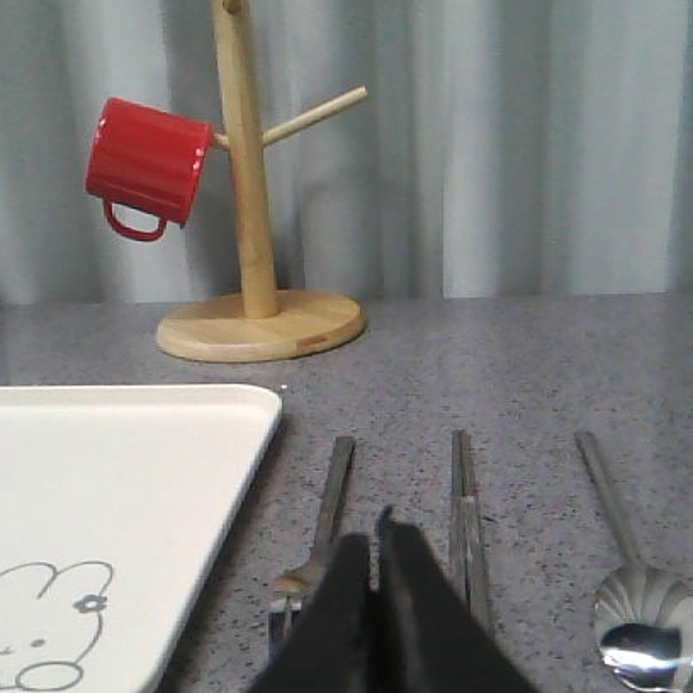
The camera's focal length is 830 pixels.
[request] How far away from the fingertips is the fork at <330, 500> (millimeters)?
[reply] 252 mm.
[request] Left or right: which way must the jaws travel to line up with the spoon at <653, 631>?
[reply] Right.
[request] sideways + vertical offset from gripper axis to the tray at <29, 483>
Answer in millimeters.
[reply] Left 161 mm; down 119 mm.
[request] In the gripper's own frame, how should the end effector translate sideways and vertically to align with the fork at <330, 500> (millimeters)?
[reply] Left 20 mm; down 114 mm.
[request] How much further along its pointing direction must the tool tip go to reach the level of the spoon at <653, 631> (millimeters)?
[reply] 122 mm.
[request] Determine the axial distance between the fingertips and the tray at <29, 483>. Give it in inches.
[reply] 9.8 in.
